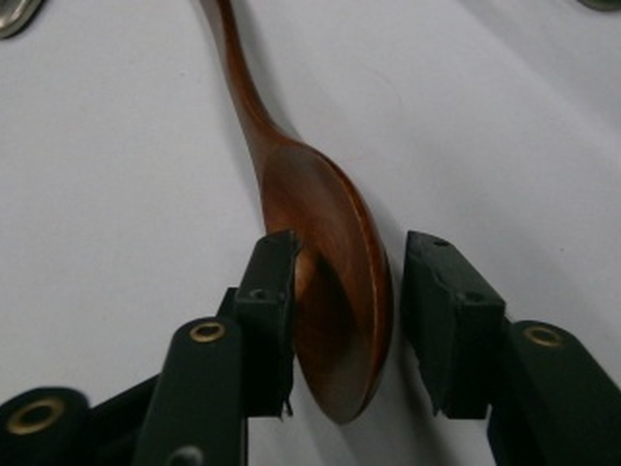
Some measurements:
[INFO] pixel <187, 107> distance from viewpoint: 6 inches
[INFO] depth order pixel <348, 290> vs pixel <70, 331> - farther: pixel <70, 331>
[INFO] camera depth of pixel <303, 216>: 4 inches
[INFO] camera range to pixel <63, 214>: 5 inches
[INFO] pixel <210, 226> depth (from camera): 5 inches
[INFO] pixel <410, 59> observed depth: 6 inches
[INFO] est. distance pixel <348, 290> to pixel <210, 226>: 2 inches
